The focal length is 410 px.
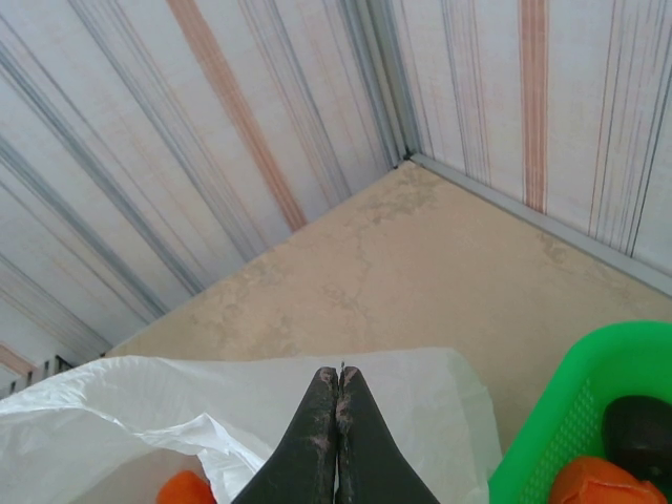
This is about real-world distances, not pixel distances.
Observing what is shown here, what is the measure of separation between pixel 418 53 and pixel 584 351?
0.491 meters

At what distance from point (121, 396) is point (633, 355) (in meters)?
0.338

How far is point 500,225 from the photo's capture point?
1.860ft

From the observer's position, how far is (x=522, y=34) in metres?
0.448

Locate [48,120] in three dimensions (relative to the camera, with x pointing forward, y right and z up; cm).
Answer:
(54.3, -37.7, 17.1)

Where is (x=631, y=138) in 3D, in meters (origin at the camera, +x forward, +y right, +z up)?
(0.406, 0.295, 0.110)

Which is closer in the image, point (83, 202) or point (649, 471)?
point (649, 471)

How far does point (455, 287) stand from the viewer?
520mm

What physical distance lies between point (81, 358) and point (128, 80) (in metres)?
0.486

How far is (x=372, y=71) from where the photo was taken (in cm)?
70.7

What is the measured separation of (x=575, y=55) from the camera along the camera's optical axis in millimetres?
409

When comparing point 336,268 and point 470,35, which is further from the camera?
point 336,268

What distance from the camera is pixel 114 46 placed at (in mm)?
537

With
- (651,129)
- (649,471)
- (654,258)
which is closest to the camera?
(649,471)

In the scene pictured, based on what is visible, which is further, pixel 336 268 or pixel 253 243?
pixel 253 243

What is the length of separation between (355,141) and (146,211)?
1.256 ft

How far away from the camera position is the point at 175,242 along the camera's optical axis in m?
0.704

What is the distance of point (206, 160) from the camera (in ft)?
2.173

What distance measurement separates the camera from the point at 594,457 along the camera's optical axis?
30.9 cm

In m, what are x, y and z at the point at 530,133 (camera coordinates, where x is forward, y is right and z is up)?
(0.520, 0.249, 0.146)

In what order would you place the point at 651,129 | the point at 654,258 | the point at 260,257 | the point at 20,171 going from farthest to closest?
the point at 260,257, the point at 20,171, the point at 654,258, the point at 651,129

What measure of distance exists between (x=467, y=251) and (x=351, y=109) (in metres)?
0.342

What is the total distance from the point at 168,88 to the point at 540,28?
18.89 inches
